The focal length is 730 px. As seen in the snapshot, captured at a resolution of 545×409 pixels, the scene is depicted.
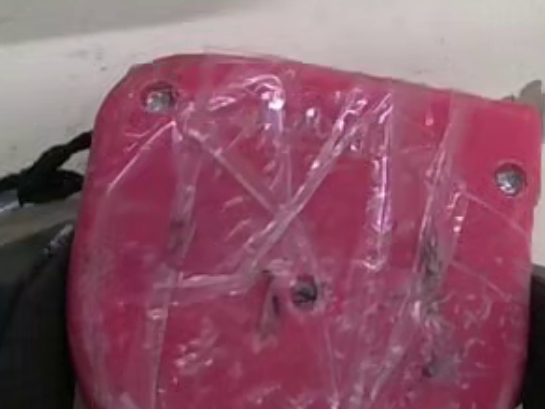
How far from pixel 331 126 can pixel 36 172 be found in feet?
0.14

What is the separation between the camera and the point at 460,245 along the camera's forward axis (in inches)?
3.52

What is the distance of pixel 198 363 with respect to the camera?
81 mm

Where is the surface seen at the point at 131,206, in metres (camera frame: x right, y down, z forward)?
(-0.017, 0.000, 0.086)

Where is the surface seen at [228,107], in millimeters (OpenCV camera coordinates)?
(-6, -12, 90)

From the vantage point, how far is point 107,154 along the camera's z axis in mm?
88

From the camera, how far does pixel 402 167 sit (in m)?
0.09

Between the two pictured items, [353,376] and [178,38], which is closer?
[353,376]

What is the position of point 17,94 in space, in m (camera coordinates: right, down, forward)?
(-0.038, -0.016, 0.107)

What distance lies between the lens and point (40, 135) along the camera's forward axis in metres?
0.11

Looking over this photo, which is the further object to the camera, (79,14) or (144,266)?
(79,14)

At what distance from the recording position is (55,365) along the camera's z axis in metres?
0.09

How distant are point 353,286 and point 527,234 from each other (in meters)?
0.02

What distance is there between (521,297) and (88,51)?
7.1 cm

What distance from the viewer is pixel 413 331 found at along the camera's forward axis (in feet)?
0.28

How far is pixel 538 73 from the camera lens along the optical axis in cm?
12.4

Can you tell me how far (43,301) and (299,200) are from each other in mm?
32

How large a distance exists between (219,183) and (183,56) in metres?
0.02

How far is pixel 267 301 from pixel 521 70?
0.07 meters

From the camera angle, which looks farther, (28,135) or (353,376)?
(28,135)

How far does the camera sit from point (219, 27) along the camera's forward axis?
11.5 cm
